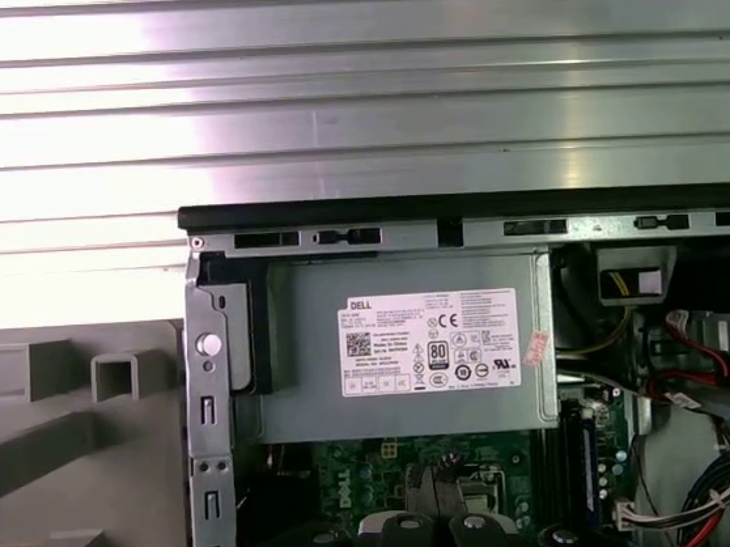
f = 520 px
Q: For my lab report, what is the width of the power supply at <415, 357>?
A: 7.7 centimetres
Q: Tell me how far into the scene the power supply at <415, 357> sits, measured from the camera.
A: 22.4 centimetres
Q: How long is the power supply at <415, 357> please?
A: 11.4 centimetres
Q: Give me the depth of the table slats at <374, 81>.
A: 38.6 centimetres
